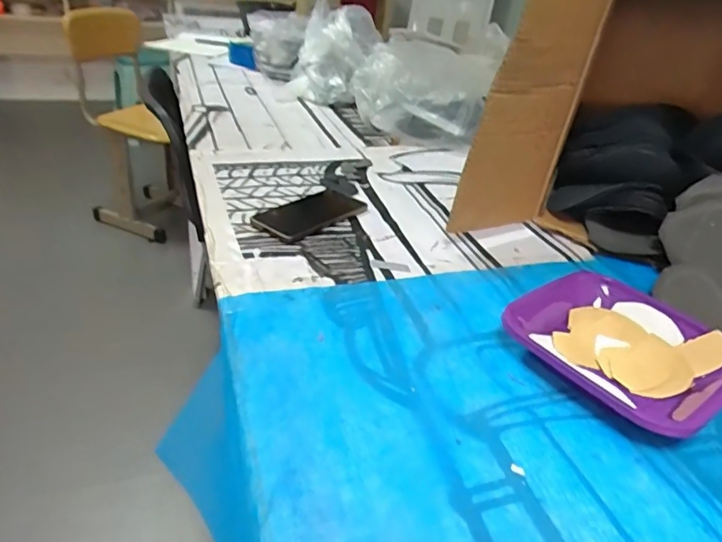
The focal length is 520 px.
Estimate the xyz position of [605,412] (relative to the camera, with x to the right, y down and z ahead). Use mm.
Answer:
(216, 125, 473)

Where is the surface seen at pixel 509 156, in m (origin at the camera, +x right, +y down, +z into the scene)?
(0.179, -0.139, 0.640)

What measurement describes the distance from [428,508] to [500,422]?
0.377 ft

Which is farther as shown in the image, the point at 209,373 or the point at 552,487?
the point at 209,373

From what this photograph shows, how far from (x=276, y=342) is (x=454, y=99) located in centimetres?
74.0

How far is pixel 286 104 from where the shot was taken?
3.971 ft

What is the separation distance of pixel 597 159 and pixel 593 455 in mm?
538

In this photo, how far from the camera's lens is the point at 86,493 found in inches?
49.42

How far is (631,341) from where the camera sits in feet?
1.783

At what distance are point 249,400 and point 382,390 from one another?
0.379ft

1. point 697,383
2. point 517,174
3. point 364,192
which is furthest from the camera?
point 364,192

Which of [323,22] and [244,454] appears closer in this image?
[244,454]

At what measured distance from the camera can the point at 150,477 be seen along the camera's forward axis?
128.0cm

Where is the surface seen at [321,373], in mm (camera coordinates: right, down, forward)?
(-36, 91, 467)

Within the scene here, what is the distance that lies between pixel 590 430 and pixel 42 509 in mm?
1314

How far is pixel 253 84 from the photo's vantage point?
1.301m

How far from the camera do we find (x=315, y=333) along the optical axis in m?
0.505

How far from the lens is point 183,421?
23.29 inches

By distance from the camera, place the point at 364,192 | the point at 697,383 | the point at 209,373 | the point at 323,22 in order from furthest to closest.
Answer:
the point at 323,22 → the point at 364,192 → the point at 209,373 → the point at 697,383

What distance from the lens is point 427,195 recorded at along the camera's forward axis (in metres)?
0.844

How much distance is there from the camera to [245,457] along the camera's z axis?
38.4cm

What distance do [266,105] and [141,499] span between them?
98.7 centimetres

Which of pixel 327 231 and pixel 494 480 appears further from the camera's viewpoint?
pixel 327 231
